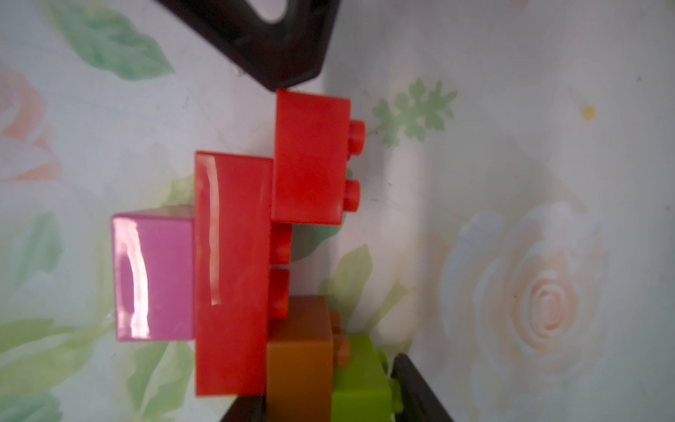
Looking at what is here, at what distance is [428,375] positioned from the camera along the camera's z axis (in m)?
0.120

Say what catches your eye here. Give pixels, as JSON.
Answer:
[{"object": "square red brick", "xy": [310, 157]}]

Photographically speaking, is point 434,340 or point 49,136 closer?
point 49,136

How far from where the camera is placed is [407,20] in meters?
0.105

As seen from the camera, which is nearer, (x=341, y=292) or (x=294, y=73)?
(x=294, y=73)

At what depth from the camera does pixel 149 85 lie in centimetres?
9.0

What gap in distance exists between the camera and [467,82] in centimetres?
11.1

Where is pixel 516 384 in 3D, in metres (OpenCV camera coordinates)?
(0.096, 0.087, 0.130)

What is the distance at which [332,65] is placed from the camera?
0.101 meters

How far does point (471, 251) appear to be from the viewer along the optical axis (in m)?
0.118

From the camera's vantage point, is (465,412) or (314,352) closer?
(314,352)

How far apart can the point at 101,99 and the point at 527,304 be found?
0.203 metres

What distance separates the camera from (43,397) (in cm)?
9.2

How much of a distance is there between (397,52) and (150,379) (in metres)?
0.162

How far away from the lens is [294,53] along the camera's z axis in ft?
0.224

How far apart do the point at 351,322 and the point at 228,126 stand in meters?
0.092

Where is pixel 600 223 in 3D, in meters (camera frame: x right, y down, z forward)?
(0.137, 0.006, 0.130)

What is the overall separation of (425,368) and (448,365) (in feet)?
0.041
